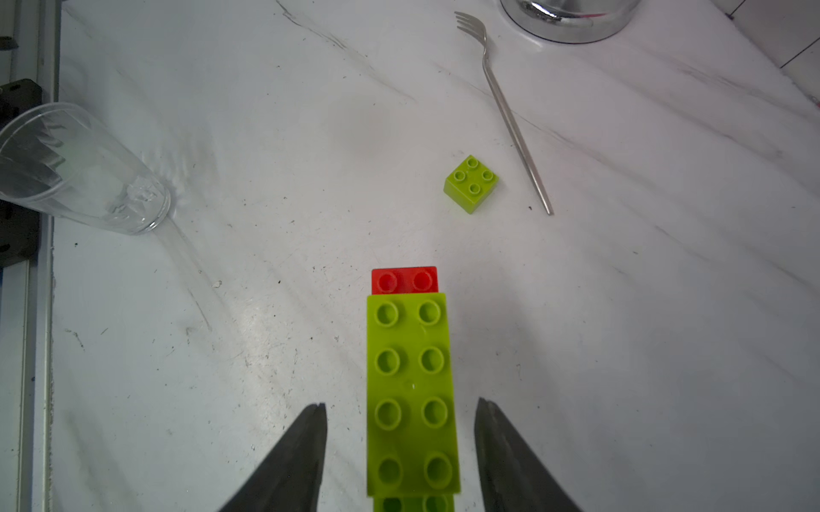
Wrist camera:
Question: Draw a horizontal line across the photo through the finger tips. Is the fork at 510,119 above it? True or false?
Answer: True.

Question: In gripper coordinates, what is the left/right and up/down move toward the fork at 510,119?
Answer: 4.1 in right, 2.9 in up.

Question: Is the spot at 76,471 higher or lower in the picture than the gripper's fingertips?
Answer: Lower.

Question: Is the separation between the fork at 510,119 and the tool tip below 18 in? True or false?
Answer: True.

